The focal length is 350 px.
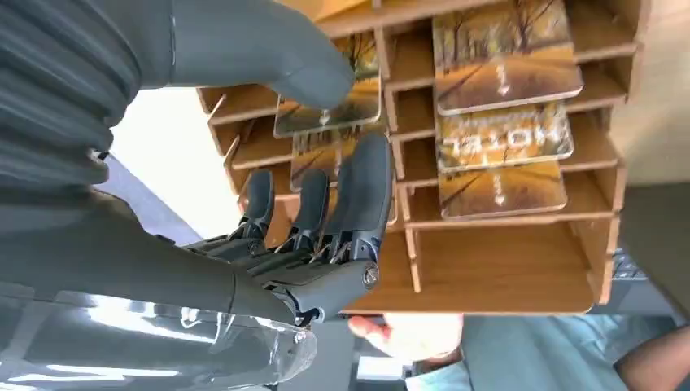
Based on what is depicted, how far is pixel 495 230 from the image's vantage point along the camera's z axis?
246 millimetres

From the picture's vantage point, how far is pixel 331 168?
18.0 centimetres

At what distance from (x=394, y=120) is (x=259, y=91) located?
8.1 centimetres

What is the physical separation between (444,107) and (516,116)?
0.03 meters

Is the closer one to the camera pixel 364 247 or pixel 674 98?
pixel 364 247

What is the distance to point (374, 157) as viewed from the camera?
0.13 meters

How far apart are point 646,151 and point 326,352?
0.98 meters

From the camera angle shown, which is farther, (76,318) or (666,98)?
(666,98)

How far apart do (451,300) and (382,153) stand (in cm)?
12.9

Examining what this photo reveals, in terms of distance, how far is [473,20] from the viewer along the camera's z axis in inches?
6.44

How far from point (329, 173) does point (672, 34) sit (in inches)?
8.64

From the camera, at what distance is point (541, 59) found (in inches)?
5.68

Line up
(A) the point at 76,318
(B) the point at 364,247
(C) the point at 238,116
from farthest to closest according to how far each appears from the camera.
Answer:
1. (C) the point at 238,116
2. (B) the point at 364,247
3. (A) the point at 76,318

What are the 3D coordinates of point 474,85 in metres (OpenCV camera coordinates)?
(0.056, -0.049, 0.151)

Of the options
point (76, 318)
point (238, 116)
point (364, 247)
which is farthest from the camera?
point (238, 116)

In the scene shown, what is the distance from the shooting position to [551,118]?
151 mm

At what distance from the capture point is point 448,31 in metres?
0.17

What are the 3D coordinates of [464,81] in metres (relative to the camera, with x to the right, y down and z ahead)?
(0.052, -0.051, 0.154)

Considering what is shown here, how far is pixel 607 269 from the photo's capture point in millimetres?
185

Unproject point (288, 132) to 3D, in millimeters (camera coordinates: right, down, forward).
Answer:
(-27, -31, 168)

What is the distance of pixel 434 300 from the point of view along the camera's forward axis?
22.3 cm

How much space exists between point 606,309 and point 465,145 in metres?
0.44

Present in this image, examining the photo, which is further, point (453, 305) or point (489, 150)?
point (453, 305)
